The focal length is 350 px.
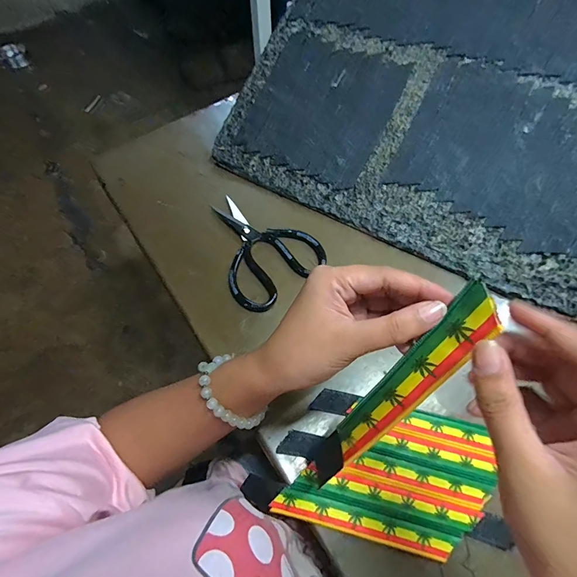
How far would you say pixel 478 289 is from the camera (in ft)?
0.617

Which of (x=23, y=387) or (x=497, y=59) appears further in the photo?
(x=497, y=59)

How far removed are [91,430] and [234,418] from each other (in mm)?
133

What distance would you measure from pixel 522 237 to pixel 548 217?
41 millimetres

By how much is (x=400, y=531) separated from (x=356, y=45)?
64.9 cm

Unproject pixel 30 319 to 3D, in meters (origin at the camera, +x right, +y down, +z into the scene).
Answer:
(-0.308, 0.037, 0.423)

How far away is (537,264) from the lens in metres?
0.450

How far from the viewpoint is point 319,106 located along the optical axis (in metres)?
0.543

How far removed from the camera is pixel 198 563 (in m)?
0.204

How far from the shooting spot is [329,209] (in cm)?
51.1

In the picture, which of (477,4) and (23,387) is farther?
(477,4)

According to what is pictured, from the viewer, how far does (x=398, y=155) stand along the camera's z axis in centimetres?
50.7

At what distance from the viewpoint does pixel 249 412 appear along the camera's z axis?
0.270 meters

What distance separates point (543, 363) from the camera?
0.605 ft

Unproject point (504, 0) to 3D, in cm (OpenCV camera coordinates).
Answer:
(32.5, -43.3, 53.2)

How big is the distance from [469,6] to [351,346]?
61.0 centimetres

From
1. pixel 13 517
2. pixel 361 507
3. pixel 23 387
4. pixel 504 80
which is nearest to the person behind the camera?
pixel 13 517

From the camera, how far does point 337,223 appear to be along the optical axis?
50.7cm

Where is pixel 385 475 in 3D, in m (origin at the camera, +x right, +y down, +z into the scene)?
(0.100, 0.192, 0.363)

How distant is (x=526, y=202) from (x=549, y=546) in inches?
17.03

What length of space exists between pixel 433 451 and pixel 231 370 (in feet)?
0.816

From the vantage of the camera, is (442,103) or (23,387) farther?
(442,103)

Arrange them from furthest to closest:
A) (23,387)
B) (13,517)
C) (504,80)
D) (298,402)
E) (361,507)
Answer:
(504,80)
(23,387)
(298,402)
(361,507)
(13,517)
